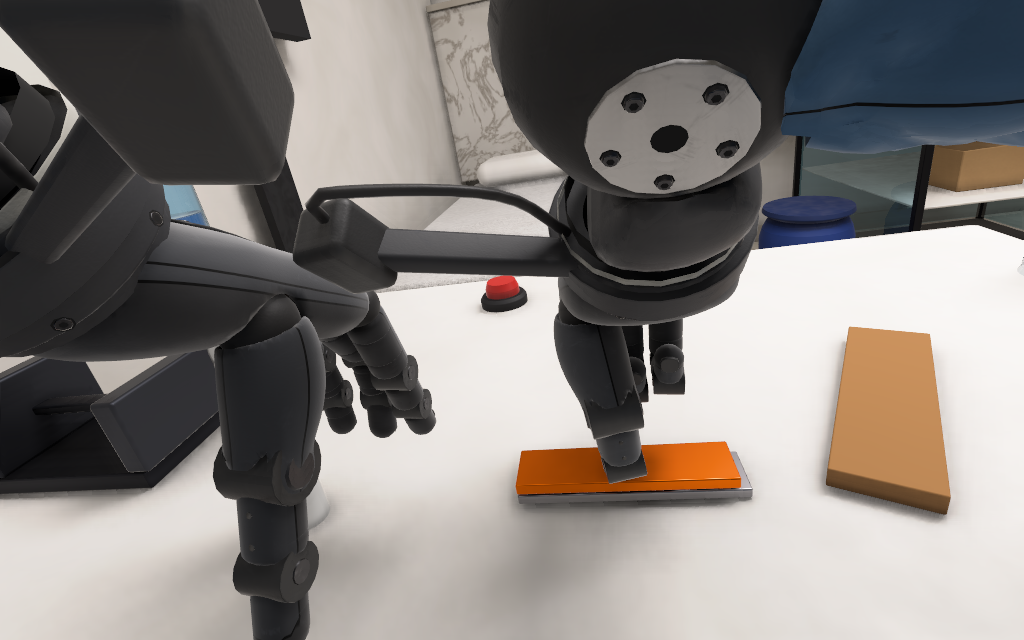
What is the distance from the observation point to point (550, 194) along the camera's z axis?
1.96 meters

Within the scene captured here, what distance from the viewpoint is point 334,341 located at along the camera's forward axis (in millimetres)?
230

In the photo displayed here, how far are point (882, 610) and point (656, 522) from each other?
0.320 ft

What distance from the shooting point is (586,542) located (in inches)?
10.20

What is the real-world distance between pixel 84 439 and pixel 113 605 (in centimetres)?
21.7

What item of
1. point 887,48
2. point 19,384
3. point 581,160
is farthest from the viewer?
point 19,384

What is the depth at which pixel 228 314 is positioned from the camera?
13.4cm

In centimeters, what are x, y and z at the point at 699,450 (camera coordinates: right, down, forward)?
(11.0, 7.6, 28.8)

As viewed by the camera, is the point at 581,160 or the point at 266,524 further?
the point at 266,524

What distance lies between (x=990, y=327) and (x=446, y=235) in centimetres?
45.3

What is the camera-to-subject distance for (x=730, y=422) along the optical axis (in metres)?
0.33

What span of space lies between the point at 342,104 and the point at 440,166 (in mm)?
979

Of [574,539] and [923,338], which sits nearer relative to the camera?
[574,539]

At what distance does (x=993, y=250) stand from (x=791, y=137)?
2.55 m

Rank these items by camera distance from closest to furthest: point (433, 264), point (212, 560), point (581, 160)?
point (581, 160) < point (433, 264) < point (212, 560)

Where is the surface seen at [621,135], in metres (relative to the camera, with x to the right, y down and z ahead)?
(0.020, -0.033, 0.089)

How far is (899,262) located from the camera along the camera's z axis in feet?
1.69

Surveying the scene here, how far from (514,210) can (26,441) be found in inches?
59.78

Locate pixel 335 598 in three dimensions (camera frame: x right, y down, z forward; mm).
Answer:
(-91, 143, 253)

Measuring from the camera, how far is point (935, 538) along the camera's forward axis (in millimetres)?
229

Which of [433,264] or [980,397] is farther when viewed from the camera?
[980,397]

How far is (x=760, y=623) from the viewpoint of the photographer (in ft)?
0.68

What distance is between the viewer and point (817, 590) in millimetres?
216
